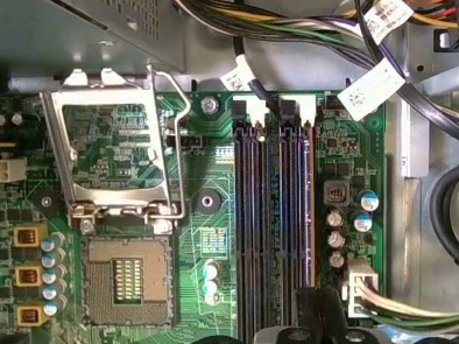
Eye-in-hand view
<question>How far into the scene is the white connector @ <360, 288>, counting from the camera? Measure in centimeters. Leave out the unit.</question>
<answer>18.6</answer>
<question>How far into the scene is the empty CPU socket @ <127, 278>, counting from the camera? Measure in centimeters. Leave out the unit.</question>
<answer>21.2</answer>
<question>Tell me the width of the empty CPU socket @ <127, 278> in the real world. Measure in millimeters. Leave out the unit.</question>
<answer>39</answer>
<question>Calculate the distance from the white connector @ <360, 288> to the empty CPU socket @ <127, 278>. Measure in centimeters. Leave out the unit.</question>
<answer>10.7</answer>
